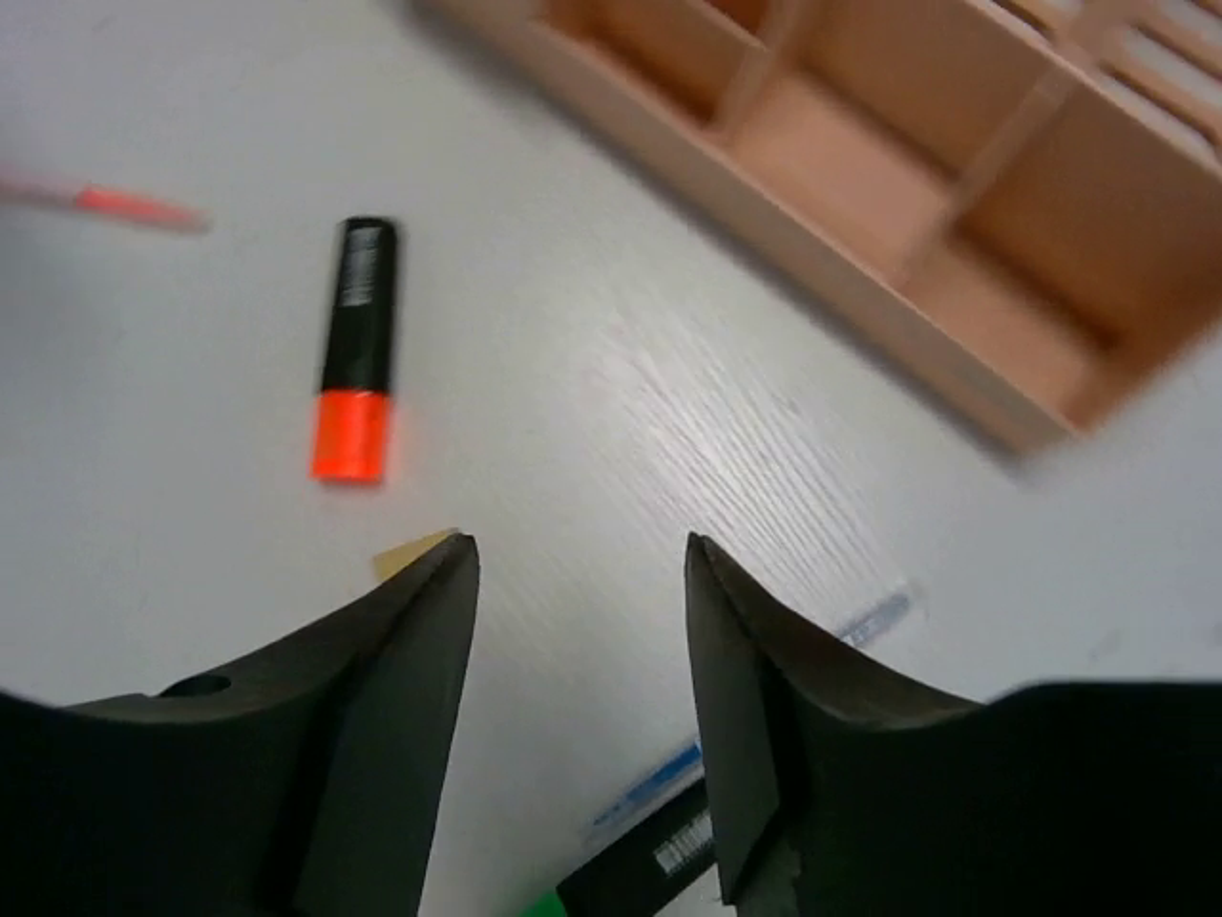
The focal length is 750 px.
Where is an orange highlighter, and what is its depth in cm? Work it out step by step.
Location: (354, 392)
Edge pixels: (347, 482), (373, 218)
Span in the image = sqrt((373 - 347)^2 + (482 - 218)^2) = 265 px
Actual span ≈ 10.5 cm
Distance from the camera = focal length * actual span / span in the image = 750 * 10.5 / 265 = 29.7 cm
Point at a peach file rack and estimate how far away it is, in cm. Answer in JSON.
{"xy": [982, 176], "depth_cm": 26.2}
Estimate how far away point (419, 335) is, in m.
0.299
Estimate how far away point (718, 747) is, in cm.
10.5
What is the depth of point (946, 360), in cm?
26.1
